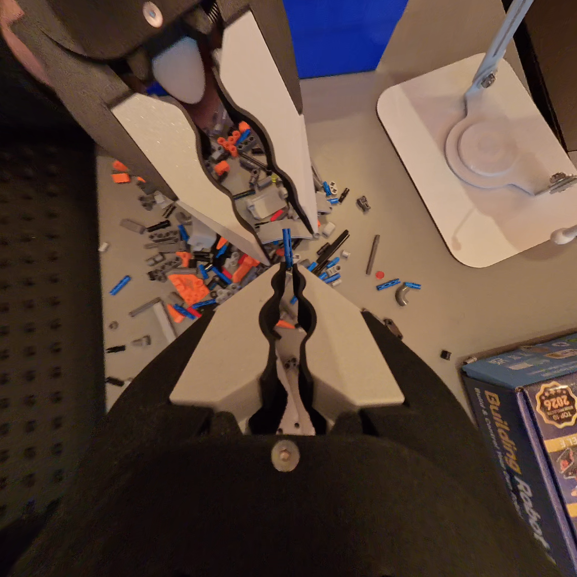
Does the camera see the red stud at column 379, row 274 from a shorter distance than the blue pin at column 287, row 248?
no
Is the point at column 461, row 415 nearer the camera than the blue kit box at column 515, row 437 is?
yes
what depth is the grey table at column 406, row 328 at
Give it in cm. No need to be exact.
about 24 cm
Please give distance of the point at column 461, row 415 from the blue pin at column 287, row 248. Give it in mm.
about 115 mm
